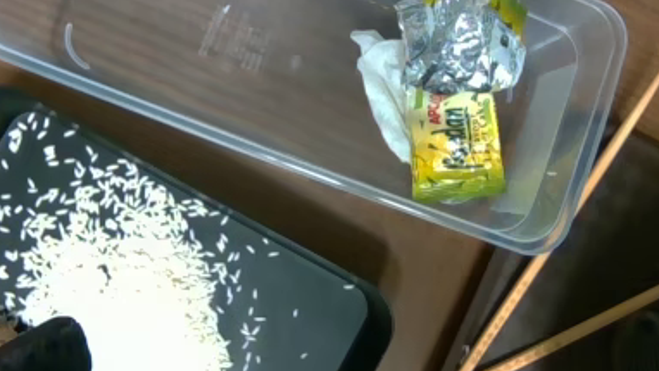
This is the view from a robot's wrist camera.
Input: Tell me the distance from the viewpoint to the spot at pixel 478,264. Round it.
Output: 36 cm.
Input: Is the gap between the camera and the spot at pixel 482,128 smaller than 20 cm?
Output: No
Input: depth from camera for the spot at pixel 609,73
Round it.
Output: I'd estimate 27 cm.
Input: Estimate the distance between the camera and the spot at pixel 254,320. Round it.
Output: Depth: 35 cm.
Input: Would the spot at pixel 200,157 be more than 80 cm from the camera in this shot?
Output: No
